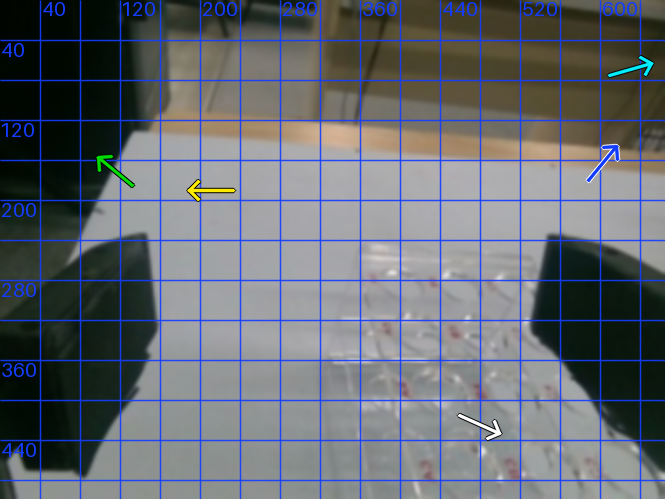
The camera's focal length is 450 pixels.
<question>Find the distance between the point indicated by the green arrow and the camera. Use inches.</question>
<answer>51.5</answer>
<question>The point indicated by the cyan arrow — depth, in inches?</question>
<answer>60.9</answer>
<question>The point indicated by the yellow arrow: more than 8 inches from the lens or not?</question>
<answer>Yes.</answer>
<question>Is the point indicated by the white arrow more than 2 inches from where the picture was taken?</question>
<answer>Yes.</answer>
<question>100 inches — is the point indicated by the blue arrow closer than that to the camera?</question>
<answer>Yes.</answer>
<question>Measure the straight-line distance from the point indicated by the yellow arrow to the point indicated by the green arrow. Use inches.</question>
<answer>46.3</answer>
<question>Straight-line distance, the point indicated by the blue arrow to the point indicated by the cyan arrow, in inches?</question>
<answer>11.3</answer>
